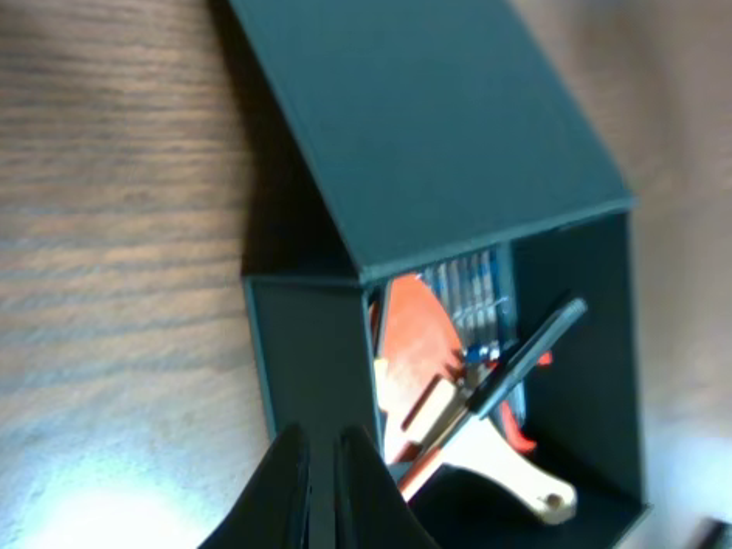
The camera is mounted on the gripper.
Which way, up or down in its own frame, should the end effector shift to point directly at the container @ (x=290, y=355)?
It's down in the gripper's frame.
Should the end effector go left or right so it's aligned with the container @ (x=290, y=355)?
Left, no doubt.
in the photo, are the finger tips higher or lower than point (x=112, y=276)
In the photo, the finger tips appear lower than point (x=112, y=276).
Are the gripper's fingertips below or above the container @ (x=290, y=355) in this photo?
The gripper's fingertips appear below the container @ (x=290, y=355) in the photo.
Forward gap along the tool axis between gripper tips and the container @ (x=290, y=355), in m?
0.101 meters from the fingertips.
